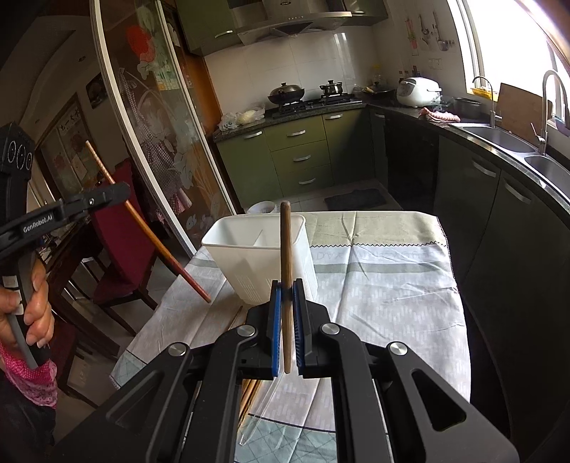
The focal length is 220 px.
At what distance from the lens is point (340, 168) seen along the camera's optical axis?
179.6 centimetres

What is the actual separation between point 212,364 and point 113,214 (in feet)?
3.710

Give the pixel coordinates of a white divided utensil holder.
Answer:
(249, 245)

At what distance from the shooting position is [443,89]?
0.985m

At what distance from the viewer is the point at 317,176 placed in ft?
6.036

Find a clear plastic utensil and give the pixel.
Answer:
(256, 415)

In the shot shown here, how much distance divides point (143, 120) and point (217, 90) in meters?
1.356

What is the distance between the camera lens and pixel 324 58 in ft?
5.226

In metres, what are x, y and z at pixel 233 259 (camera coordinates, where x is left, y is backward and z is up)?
(0.067, -0.291, -0.032)

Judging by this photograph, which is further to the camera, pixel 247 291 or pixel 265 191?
pixel 265 191

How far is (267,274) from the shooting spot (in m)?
0.291

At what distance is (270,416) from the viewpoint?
22.3cm

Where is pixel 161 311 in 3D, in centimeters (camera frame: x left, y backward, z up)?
(27.7, -42.3, -17.2)

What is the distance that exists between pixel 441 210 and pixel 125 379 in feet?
4.532

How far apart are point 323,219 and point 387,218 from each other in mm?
158

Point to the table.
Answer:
(385,285)

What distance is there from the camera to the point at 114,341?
1.205 meters

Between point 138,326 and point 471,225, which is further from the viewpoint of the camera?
point 138,326

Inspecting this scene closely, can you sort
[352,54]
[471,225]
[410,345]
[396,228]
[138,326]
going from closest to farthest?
1. [410,345]
2. [396,228]
3. [471,225]
4. [138,326]
5. [352,54]

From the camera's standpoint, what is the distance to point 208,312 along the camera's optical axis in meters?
0.395
